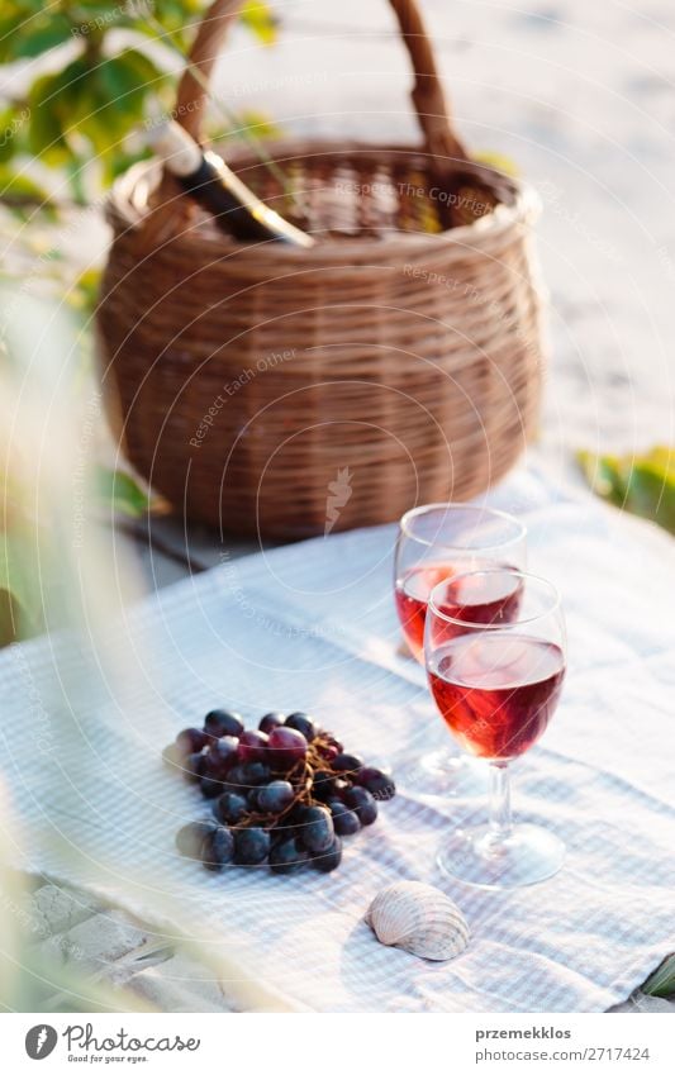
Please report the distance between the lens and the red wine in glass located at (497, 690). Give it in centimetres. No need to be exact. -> 98 centimetres
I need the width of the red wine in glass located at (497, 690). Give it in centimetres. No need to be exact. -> 6 centimetres
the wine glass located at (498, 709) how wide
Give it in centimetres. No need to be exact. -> 6 centimetres
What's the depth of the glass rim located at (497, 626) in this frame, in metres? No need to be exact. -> 1.00 metres
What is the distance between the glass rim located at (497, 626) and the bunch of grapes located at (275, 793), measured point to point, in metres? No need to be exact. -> 0.14 metres
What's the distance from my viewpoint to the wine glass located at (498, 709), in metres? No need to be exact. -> 0.99 metres
